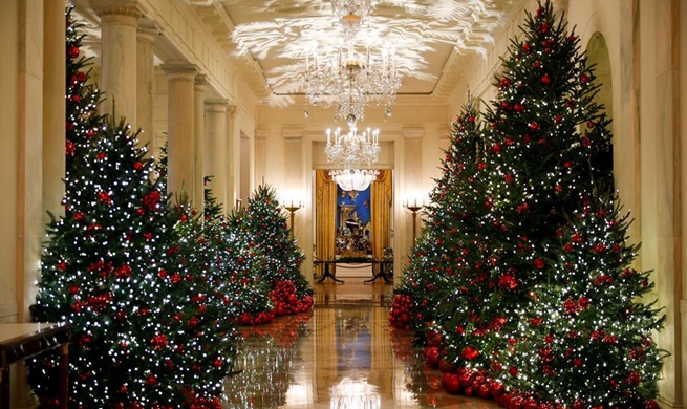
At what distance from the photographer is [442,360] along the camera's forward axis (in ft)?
29.6

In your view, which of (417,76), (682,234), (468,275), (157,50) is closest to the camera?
(682,234)

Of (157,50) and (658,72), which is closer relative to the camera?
(658,72)

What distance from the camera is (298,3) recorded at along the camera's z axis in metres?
12.2

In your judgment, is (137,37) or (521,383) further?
(137,37)

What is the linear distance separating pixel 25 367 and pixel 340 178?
48.7 feet

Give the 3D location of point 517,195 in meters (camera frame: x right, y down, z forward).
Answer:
(1.55, -0.08, 7.18)

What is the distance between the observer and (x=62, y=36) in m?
6.66

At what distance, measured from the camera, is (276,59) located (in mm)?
16312

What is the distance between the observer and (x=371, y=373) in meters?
9.07

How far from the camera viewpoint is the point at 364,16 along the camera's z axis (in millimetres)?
10594

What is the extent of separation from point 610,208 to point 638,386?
1.49m

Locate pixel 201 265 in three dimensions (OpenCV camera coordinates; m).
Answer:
(-1.27, 0.55, 7.21)

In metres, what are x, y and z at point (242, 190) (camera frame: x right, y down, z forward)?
(-2.46, -0.35, 19.70)

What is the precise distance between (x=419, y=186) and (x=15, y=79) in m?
15.5

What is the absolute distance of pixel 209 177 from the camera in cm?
1457

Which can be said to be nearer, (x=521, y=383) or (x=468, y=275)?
(x=521, y=383)

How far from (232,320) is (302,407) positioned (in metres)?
1.08

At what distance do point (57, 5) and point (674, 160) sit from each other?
501cm

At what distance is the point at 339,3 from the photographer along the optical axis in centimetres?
1037

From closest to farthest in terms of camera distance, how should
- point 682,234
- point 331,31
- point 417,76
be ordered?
point 682,234 < point 331,31 < point 417,76

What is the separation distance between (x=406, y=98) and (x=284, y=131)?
10.7 feet

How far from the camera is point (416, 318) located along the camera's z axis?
37.9ft
